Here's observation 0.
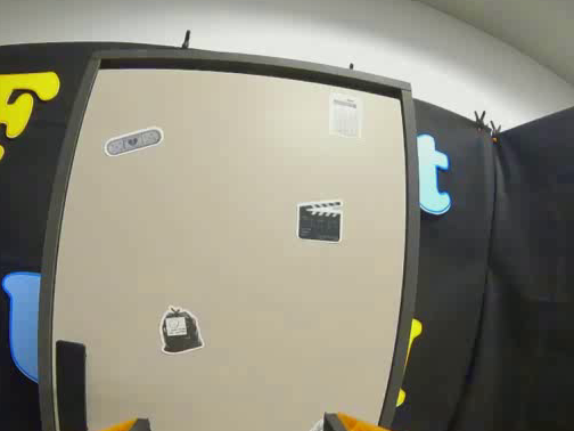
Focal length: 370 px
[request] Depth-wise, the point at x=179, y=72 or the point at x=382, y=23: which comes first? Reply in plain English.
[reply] The point at x=179, y=72, I think.
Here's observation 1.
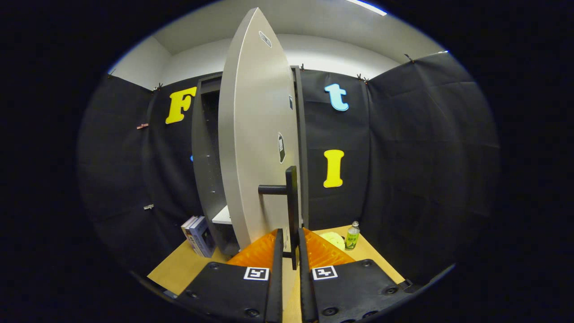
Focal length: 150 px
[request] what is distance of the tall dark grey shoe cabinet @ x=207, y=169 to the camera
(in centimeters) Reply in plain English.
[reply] Approximately 49.0 cm.
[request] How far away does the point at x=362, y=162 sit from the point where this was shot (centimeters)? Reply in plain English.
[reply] About 97.4 cm.
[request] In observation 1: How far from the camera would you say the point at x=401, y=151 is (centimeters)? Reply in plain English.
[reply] I'd estimate 71.0 cm.
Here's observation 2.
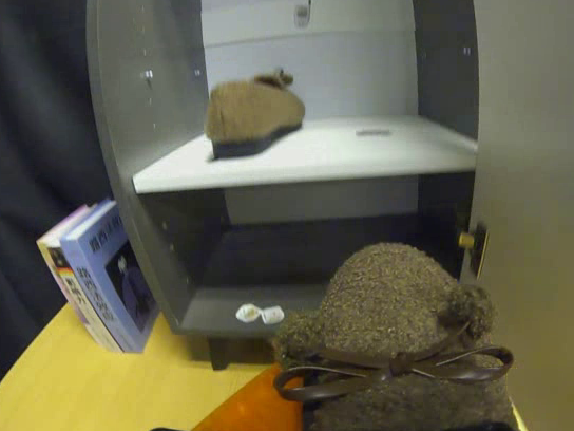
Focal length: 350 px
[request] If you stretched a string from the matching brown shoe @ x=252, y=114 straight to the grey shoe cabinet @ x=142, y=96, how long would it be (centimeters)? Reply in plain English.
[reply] Just about 12.7 cm.
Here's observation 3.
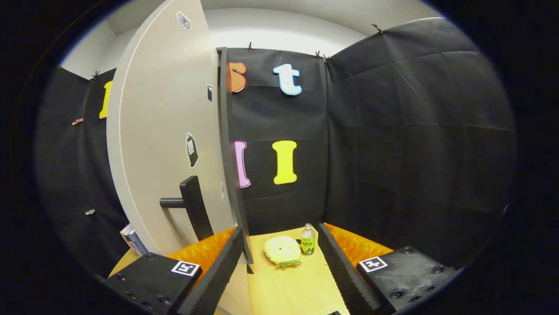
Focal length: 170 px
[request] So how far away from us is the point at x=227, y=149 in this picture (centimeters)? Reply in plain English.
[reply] Somewhere near 39.9 cm.
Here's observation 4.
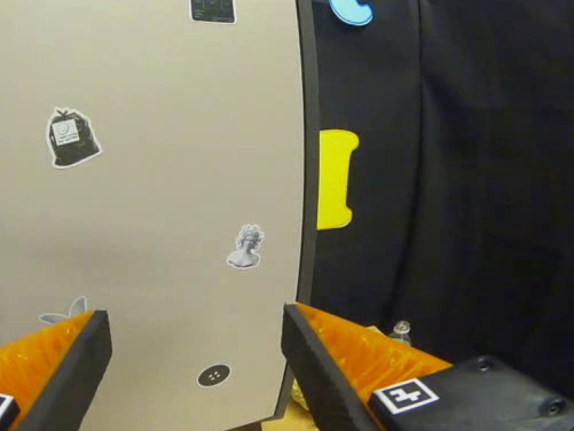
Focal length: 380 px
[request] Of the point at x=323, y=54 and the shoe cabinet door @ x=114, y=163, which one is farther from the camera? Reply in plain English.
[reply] The point at x=323, y=54 is the farther one.
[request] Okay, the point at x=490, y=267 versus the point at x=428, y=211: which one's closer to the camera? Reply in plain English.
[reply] That would be the point at x=490, y=267.
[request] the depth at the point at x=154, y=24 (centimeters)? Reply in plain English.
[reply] Estimated at 23.5 cm.
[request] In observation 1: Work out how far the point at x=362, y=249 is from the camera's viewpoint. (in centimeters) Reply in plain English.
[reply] Estimated at 59.6 cm.
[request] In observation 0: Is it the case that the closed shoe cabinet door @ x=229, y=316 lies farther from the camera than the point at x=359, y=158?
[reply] No
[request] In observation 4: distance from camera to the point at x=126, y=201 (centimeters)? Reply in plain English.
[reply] Roughly 26.3 cm from the viewpoint.
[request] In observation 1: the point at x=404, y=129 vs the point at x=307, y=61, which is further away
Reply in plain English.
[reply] That would be the point at x=307, y=61.
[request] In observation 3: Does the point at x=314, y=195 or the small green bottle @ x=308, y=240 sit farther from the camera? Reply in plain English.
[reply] The point at x=314, y=195, it's more distant.
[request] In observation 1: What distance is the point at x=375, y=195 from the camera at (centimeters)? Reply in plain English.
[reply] It's 95.9 cm away.
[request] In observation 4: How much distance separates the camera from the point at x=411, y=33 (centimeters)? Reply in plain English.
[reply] Roughly 91.6 cm.
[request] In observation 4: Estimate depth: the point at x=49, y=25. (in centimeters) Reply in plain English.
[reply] It's roughly 19.0 cm from the lens.
